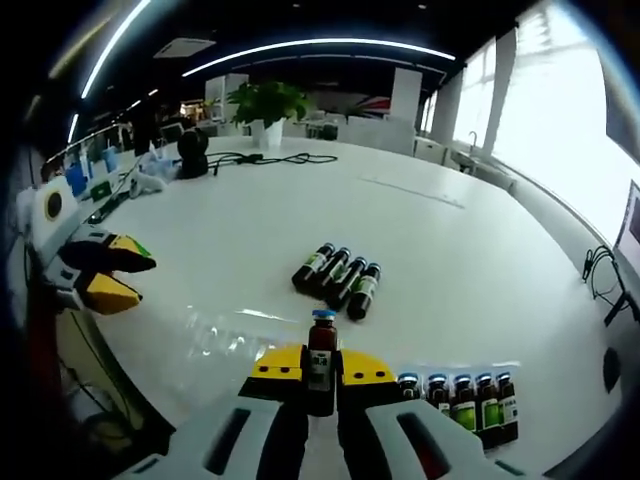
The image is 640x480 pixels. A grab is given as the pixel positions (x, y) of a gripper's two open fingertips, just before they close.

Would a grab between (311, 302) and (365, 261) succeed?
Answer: Yes

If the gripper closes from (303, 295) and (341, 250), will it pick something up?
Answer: Yes

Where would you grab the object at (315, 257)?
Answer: [[311, 300], [353, 254]]

